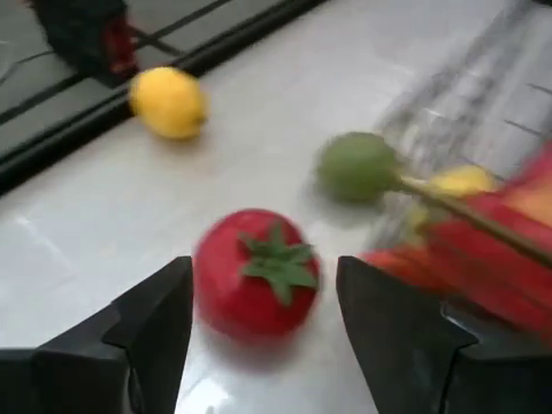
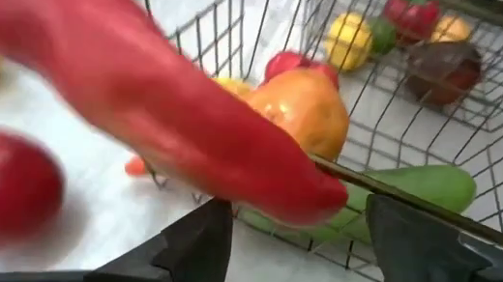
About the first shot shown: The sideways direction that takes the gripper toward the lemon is left.
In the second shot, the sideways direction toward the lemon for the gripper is right.
